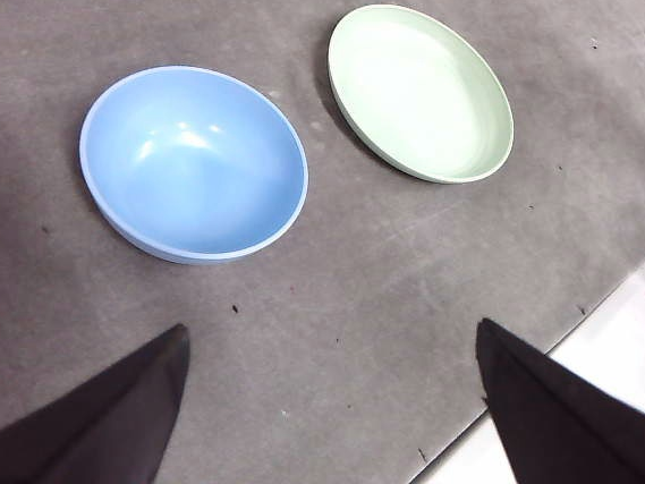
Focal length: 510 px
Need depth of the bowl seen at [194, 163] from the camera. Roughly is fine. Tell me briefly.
Estimated at 36 cm.
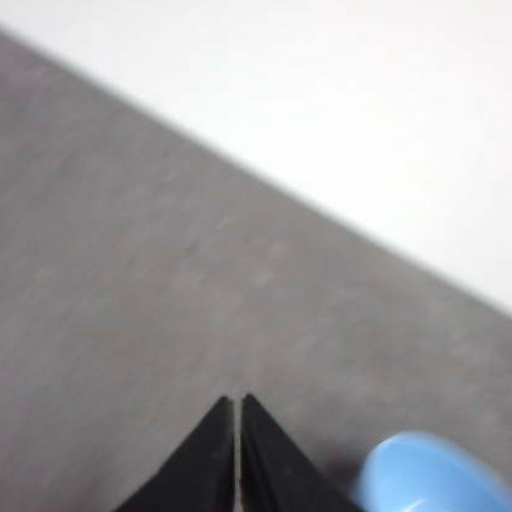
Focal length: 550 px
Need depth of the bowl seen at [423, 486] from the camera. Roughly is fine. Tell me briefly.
Estimated at 34 cm.
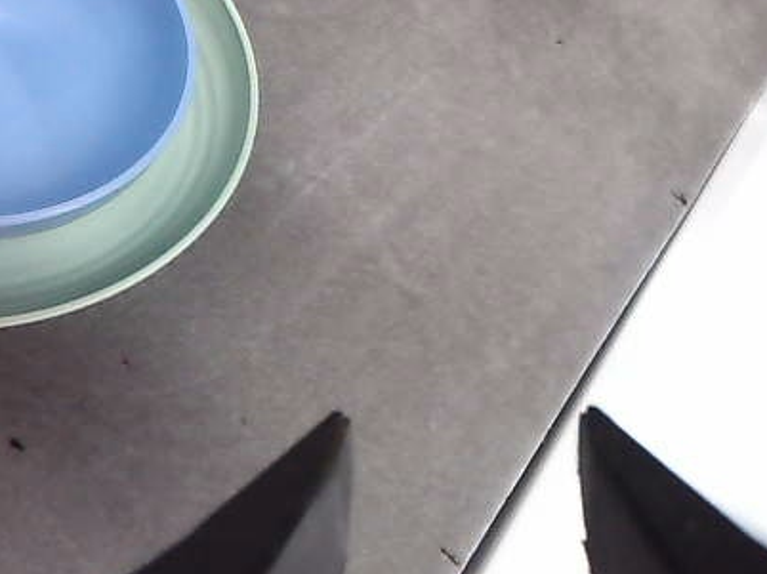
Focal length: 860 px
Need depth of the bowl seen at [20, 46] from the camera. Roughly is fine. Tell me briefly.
Estimated at 31 cm.
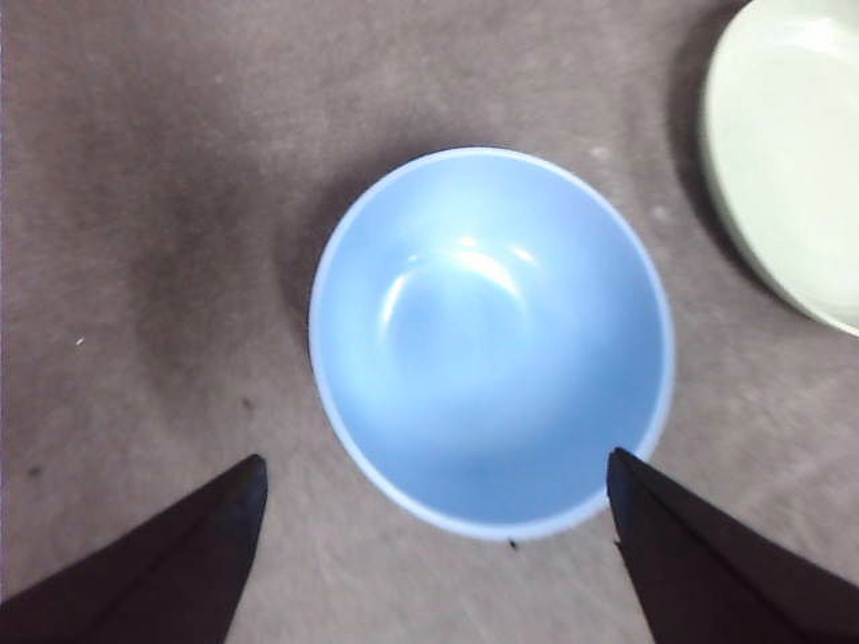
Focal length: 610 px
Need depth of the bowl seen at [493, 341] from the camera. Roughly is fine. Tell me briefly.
Estimated at 26 cm.
